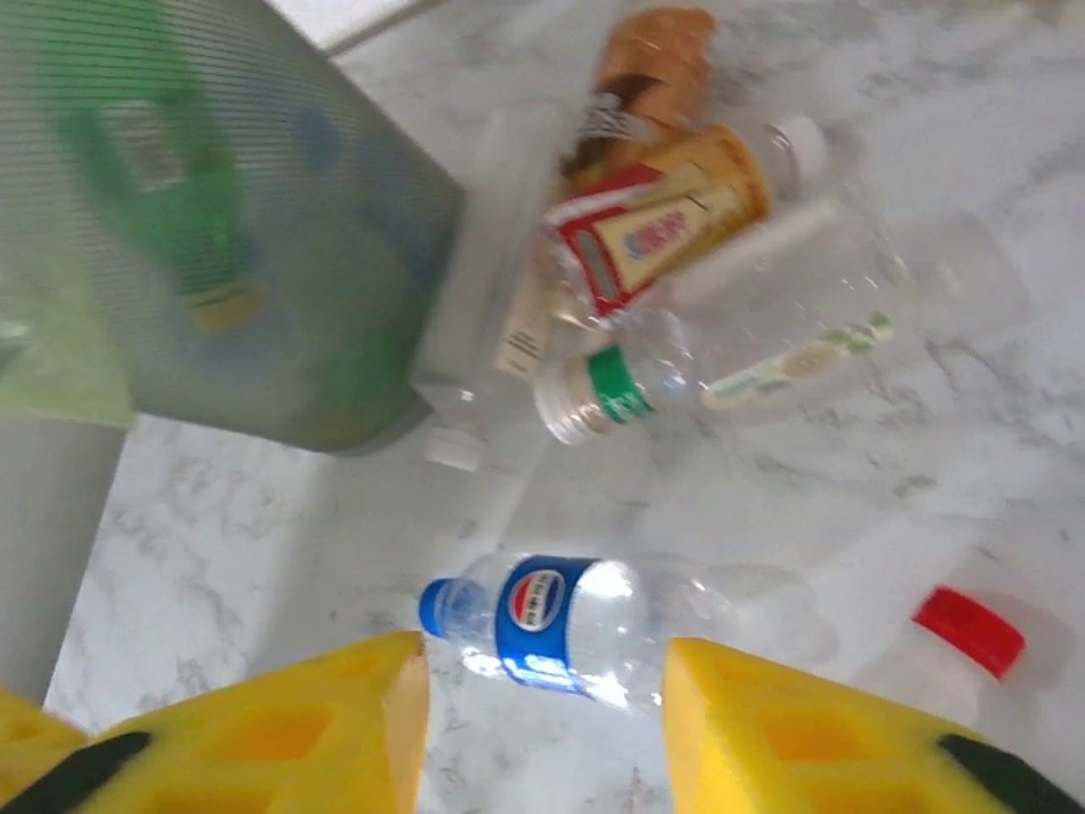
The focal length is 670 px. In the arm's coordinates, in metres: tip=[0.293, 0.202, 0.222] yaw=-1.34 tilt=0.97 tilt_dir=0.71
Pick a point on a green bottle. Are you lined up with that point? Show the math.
Green bottle: pixel (126, 102)
Going straight down, the gripper lands at: (853, 681)
Gap right in the image ≈ -0.173 m
Gap up in the image ≈ 0.193 m
Image right, in the arm's axes = (cos(yaw), sin(yaw)) = (cos(-1.34), sin(-1.34)) = (0.229, -0.973)
Image up, in the arm's axes = (-sin(yaw), cos(yaw)) = (0.973, 0.229)
Move = gap right * image right + gap up * image up = -0.173 * (0.229, -0.973) + 0.193 * (0.973, 0.229) = (0.148, 0.213) m
Target = tip + move = (0.293, 0.202) + (0.148, 0.213) = (0.441, 0.415) m
Length of the move = sqrt(0.148^2 + 0.213^2) = 0.259 m
Lined up (within 0.02 m)? 0.259 >= 0.02, so no
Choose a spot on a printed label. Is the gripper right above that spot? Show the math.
Printed label: pixel (536, 594)
Going straight down, the gripper lands at: (853, 681)
Gap right in the image ≈ -0.105 m
Gap up in the image ≈ 0.033 m
Image right, in the arm's axes = (cos(yaw), sin(yaw)) = (cos(-1.34), sin(-1.34)) = (0.229, -0.973)
Image up, in the arm's axes = (-sin(yaw), cos(yaw)) = (0.973, 0.229)
Move = gap right * image right + gap up * image up = -0.105 * (0.229, -0.973) + 0.033 * (0.973, 0.229) = (0.008, 0.110) m
Target = tip + move = (0.293, 0.202) + (0.008, 0.110) = (0.301, 0.312) m
Length of the move = sqrt(0.008^2 + 0.110^2) = 0.110 m
Lined up (within 0.02 m)? 0.110 >= 0.02, so no
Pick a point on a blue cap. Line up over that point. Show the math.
Blue cap: pixel (428, 606)
Going straight down, the gripper lands at: (853, 681)
Gap right in the image ≈ -0.179 m
Gap up in the image ≈ 0.034 m
Image right, in the arm's axes = (cos(yaw), sin(yaw)) = (cos(-1.34), sin(-1.34)) = (0.229, -0.973)
Image up, in the arm's axes = (-sin(yaw), cos(yaw)) = (0.973, 0.229)
Move = gap right * image right + gap up * image up = -0.179 * (0.229, -0.973) + 0.034 * (0.973, 0.229) = (-0.008, 0.182) m
Target = tip + move = (0.293, 0.202) + (-0.008, 0.182) = (0.285, 0.384) m
Length of the move = sqrt((-0.008)^2 + 0.182^2) = 0.182 m
Lined up before the move (within 0.02 m)? 0.182 >= 0.02, so no
